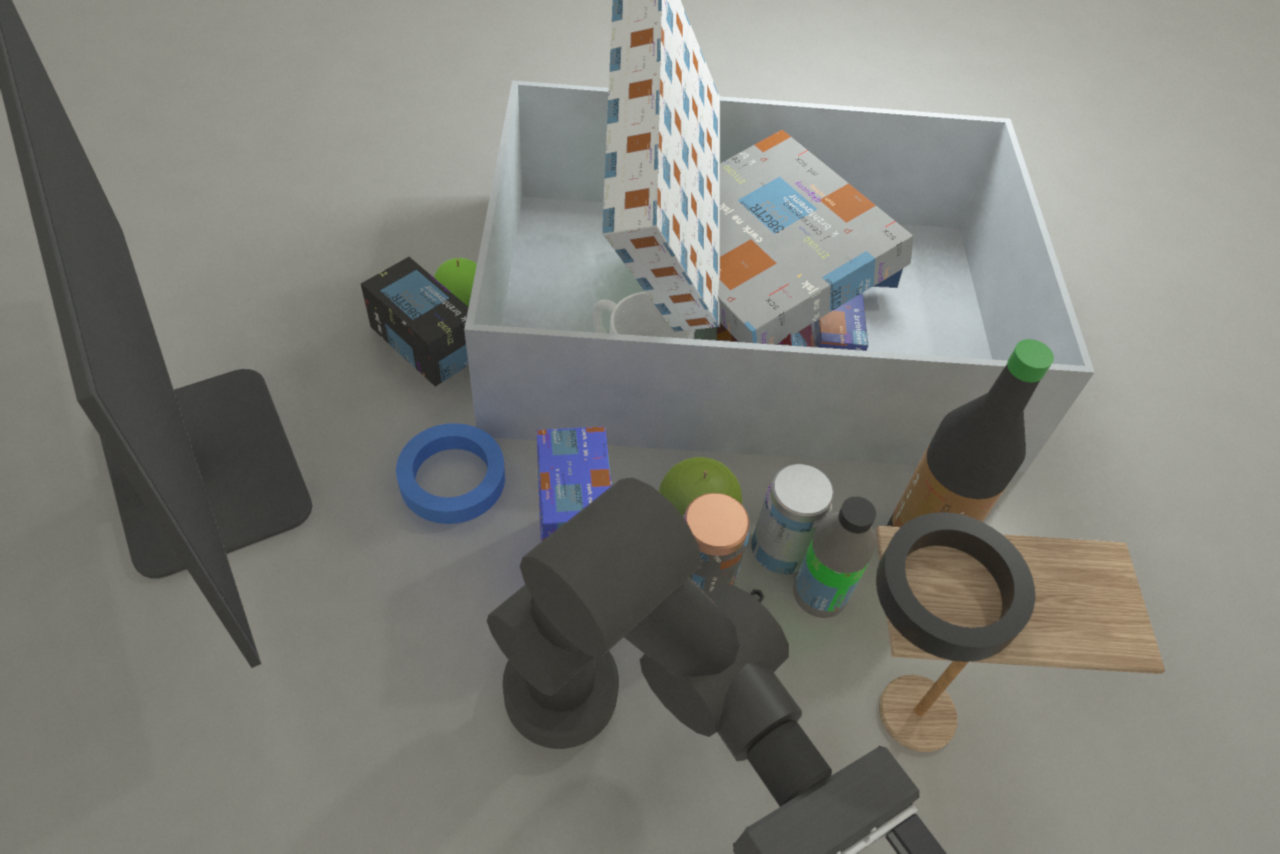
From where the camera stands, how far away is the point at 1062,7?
1.655 metres

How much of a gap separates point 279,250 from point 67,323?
690 mm

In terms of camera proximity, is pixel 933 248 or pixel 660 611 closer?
pixel 660 611

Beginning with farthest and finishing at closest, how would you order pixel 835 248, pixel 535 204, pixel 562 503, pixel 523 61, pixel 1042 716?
pixel 523 61
pixel 535 204
pixel 835 248
pixel 1042 716
pixel 562 503

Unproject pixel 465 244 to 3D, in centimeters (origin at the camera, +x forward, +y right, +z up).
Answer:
(120.5, -22.0, 23.0)

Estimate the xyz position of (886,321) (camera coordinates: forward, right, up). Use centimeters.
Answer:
(116.9, 30.1, 12.9)

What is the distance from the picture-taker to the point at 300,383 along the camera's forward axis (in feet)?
3.464

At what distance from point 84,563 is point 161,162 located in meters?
0.601

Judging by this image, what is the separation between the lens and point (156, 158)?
49.74 inches

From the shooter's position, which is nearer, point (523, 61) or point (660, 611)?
point (660, 611)

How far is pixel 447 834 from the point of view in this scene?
78.7cm

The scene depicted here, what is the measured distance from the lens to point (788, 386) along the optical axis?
0.944 m

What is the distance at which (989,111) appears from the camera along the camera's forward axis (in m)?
1.454

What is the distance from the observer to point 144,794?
0.790 m

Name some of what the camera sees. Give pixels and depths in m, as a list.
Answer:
- monitor [137,374]: 0.696 m
- bottle [836,559]: 0.842 m

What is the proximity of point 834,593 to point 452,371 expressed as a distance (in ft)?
1.584

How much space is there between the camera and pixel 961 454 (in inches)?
31.99

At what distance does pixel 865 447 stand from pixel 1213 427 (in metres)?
0.431
